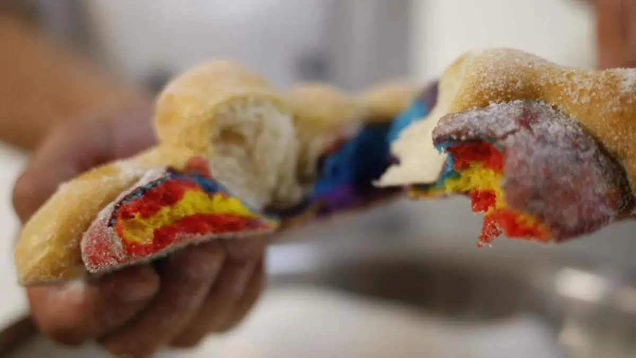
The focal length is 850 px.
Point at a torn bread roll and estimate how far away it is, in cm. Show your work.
Pixel: (190, 175)
Edge pixels: (17, 267), (343, 94)
Size in the image = sqrt((343 - 17)^2 + (267 - 94)^2) = 369 px
Physical size: about 12.0 cm
Distance = focal length * physical size / size in the image = 850 * 12.0 / 369 = 27.6 cm
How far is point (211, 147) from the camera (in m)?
0.28
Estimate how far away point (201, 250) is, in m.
0.31
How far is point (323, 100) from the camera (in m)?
0.32
